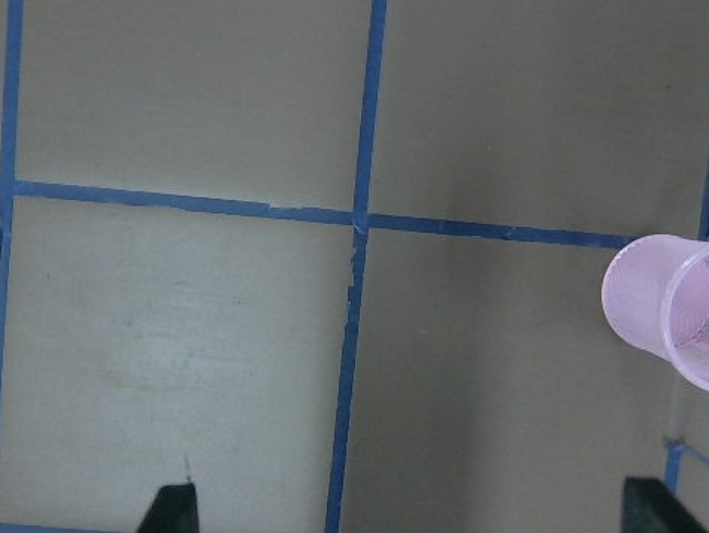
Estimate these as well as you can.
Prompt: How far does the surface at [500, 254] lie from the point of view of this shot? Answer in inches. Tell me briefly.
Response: Somewhere near 18.9 inches.

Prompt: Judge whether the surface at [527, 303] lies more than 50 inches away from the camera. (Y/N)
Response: N

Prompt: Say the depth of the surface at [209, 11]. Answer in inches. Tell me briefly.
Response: The camera is 17.9 inches from the surface at [209, 11].

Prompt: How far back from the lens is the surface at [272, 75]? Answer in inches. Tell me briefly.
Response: Depth: 18.1 inches.

